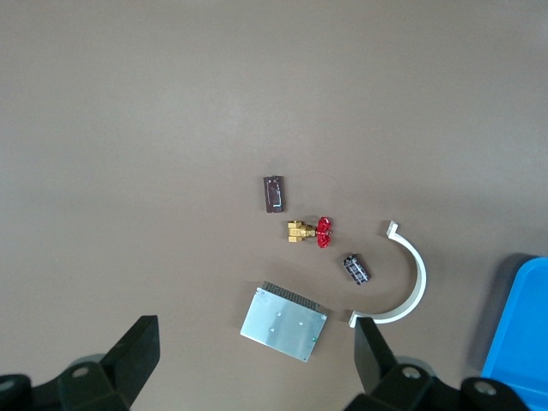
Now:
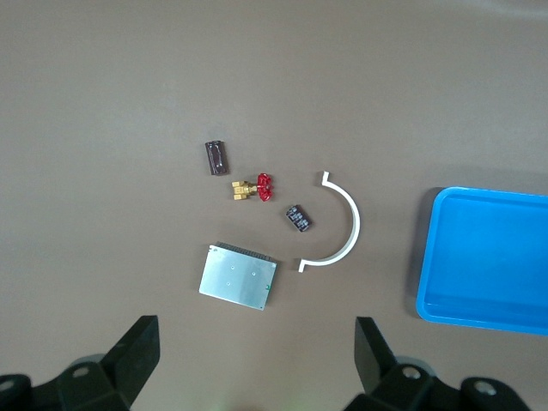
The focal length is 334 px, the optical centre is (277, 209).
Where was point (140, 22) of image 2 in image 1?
[207, 40]
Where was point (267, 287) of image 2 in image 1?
[314, 339]
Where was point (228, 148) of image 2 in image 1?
[287, 183]
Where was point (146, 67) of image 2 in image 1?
[209, 89]
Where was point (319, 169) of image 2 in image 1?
[386, 218]
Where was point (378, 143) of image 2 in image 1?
[458, 196]
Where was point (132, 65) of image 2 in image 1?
[194, 85]
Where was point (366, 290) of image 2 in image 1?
[422, 354]
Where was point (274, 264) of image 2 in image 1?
[324, 316]
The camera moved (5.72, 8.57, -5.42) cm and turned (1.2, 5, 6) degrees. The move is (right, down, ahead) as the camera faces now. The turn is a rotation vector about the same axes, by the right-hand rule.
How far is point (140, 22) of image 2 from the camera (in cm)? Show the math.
In image 1: (207, 40)
Lens distortion: small
With the camera's turn undone = (207, 40) rotated by (-1.2, -5, -6) degrees = (159, 55)
Disparity in y = 55 - 22 = 33 px
Pixels from centre = 55 - 209 = -154 px
Depth = (focal length * move down - pixels from centre * move ahead) / disparity = (334 * 8.57 - (-154) * (-5.42)) / 33 = (2862.38 - 834.68) / 33 = 2027.7 / 33 = 61.4 cm
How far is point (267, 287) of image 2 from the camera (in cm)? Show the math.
In image 1: (314, 339)
Lens distortion: small
With the camera's turn undone = (314, 339) rotated by (-1.2, -5, -6) degrees = (299, 343)
Disparity in y = 343 - 287 = 56 px
Pixels from centre = 343 - 209 = 134 px
Depth = (focal length * move down - pixels from centre * move ahead) / disparity = (334 * 8.57 - 134 * (-5.42)) / 56 = (2862.38 - (-726.28)) / 56 = 3588.66 / 56 = 64.1 cm
